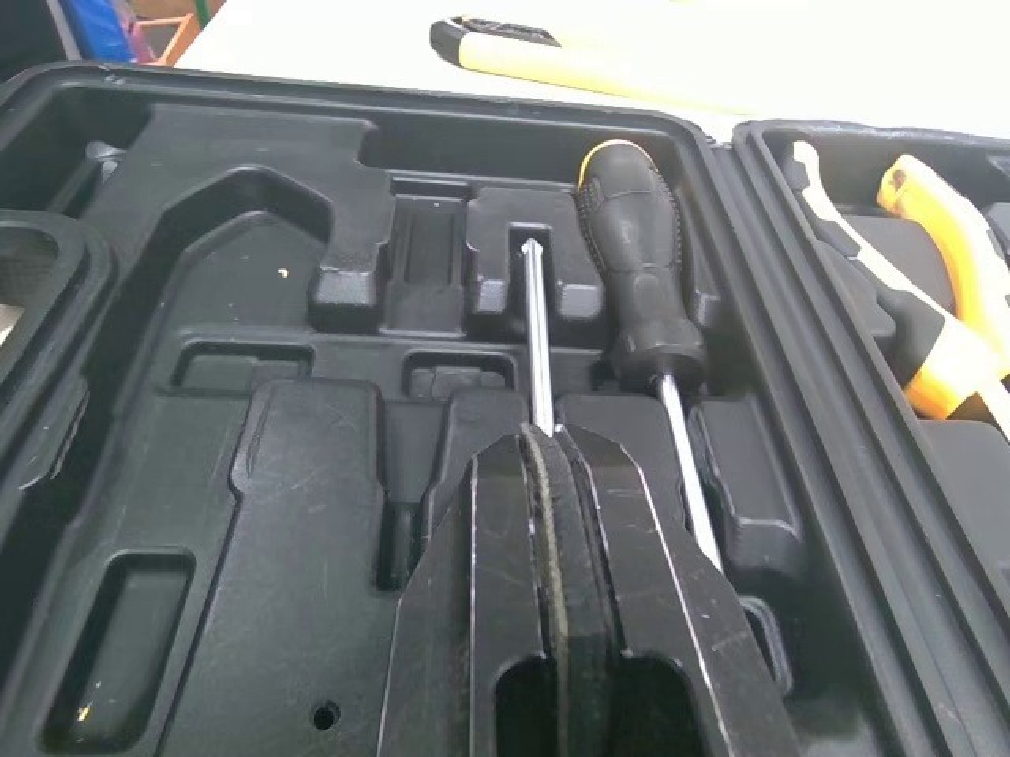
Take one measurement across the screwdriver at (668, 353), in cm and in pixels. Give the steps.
Physical span ≈ 2.0 cm
Opposite edges: (614, 366), (703, 346)
Span in the image = sqrt((703 - 614)^2 + (366 - 346)^2) = 91 px
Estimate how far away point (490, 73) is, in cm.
26.3
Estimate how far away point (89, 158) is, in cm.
17.5
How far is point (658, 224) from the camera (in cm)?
15.6
